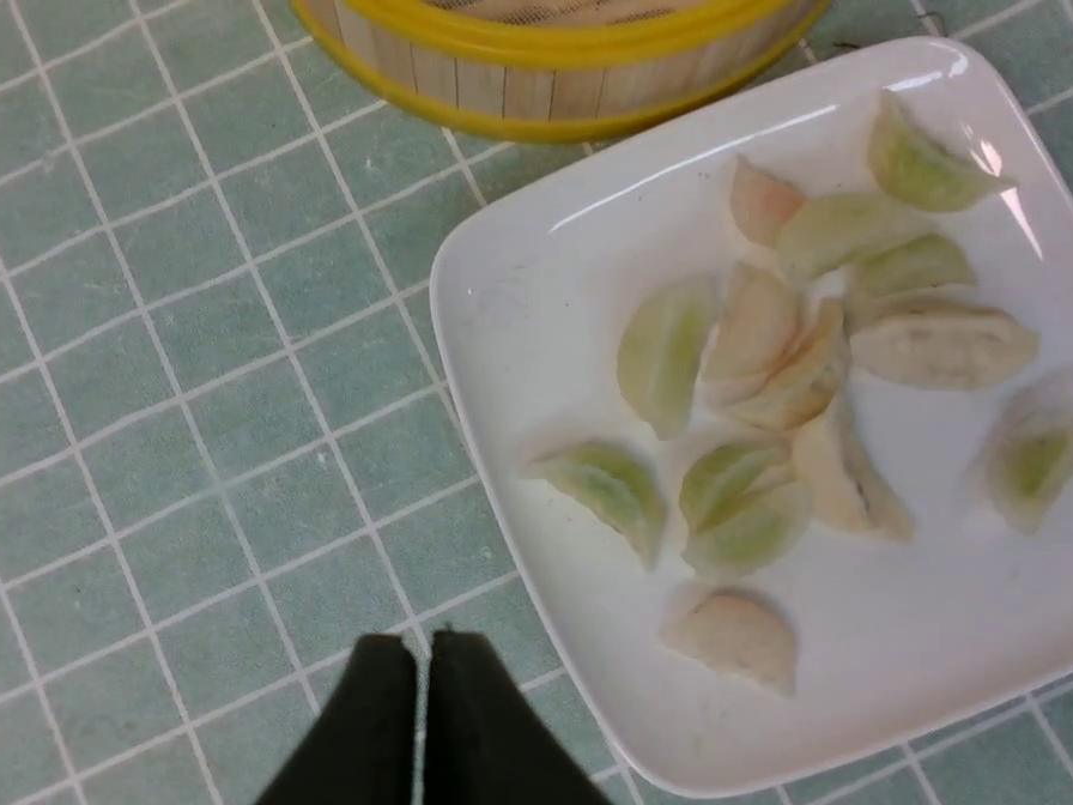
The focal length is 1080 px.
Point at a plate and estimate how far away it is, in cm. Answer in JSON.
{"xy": [946, 621], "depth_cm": 38.3}
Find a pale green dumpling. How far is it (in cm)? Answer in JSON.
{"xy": [595, 471], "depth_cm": 38.1}
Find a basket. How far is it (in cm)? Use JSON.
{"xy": [520, 82], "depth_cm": 38.7}
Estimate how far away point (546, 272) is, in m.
0.413
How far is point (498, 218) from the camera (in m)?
0.404
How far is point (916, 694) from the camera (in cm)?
37.9
